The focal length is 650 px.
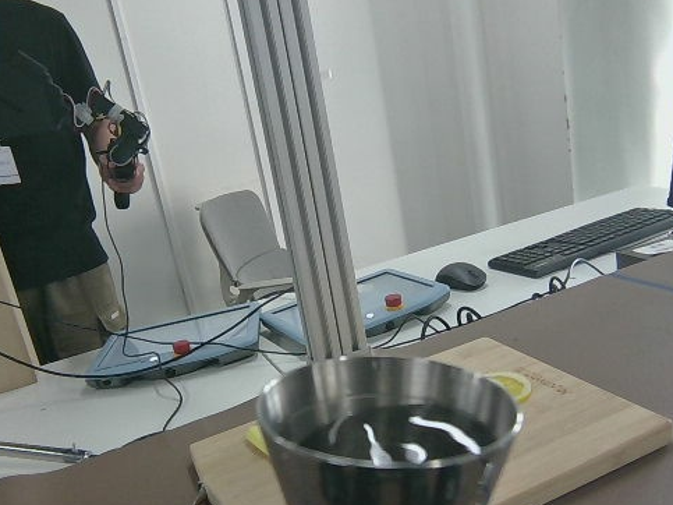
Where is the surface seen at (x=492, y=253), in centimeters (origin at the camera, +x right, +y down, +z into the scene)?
(33.3, 0.2, 138.9)

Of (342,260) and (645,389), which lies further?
(342,260)

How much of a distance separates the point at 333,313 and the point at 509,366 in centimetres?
18.3

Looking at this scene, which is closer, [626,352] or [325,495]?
[325,495]

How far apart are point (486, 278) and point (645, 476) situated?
0.800 m

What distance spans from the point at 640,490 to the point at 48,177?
4.650 ft

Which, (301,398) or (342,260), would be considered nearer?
(301,398)

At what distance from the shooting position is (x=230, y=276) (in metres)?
2.096

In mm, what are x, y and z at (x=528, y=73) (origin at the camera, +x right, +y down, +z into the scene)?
(714, -665, 2448)

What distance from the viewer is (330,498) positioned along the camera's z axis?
0.547ft

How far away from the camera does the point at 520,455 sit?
475 millimetres

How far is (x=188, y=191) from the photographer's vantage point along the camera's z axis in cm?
251.7

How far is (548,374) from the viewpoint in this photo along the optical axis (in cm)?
58.4

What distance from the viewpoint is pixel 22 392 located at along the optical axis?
3.682ft

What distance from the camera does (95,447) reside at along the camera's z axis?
0.873 metres

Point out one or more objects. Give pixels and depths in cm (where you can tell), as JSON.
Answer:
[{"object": "operator", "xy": [3, 152]}, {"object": "wine", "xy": [393, 434]}, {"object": "jigger", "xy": [390, 502], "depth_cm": 16.3}]

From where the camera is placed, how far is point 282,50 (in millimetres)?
619

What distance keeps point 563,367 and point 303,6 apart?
1.398ft
